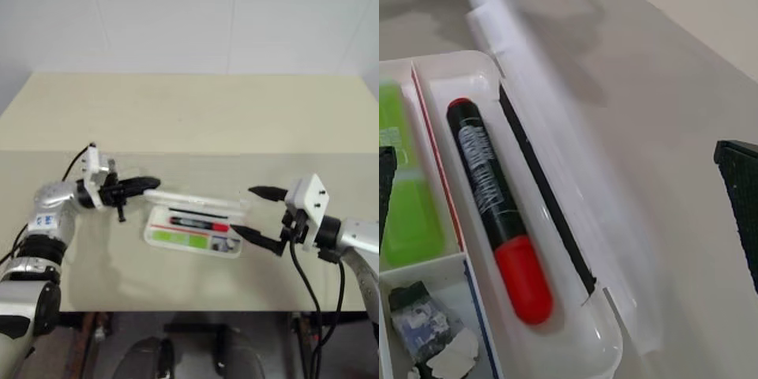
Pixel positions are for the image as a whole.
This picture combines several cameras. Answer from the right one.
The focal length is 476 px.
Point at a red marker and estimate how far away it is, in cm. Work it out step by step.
Location: (497, 222)
Opposite edges: (480, 218), (515, 205)
Span in pixels = sqrt((515 - 480)^2 + (218 - 205)^2) = 37 px
True span ≈ 1.8 cm
Depth = focal length * true span / span in pixels = 476 * 1.8 / 37 = 23.2 cm
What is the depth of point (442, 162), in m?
0.261
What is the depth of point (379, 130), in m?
0.253
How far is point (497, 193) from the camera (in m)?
0.232
